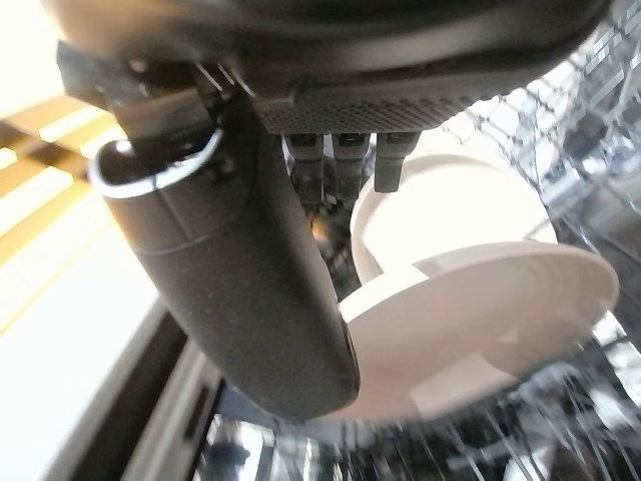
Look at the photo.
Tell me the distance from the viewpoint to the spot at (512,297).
204 mm
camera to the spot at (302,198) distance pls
149 mm
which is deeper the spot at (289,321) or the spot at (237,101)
the spot at (289,321)
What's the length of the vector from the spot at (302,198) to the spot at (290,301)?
87 mm
